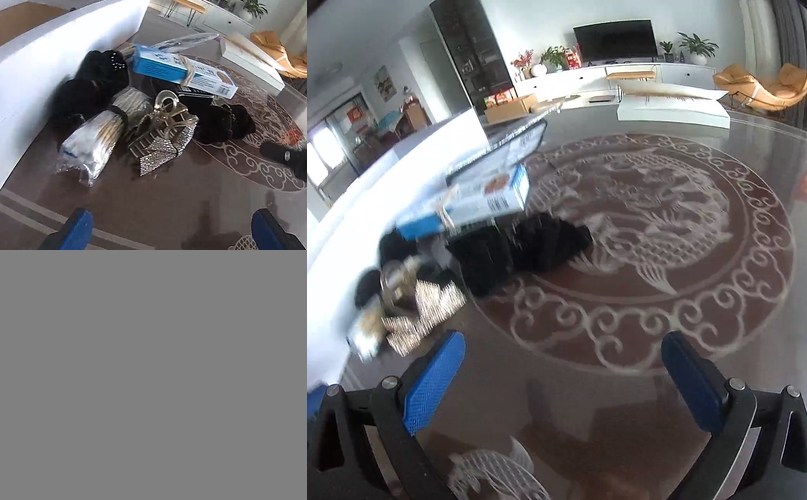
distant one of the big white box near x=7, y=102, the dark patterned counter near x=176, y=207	dark patterned counter
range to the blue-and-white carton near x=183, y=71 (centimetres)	26.7
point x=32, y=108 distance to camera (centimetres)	16.5
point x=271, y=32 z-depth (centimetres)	219.7
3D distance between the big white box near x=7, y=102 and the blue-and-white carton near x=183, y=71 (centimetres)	20.2
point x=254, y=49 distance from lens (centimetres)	60.4
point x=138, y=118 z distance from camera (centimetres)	22.2
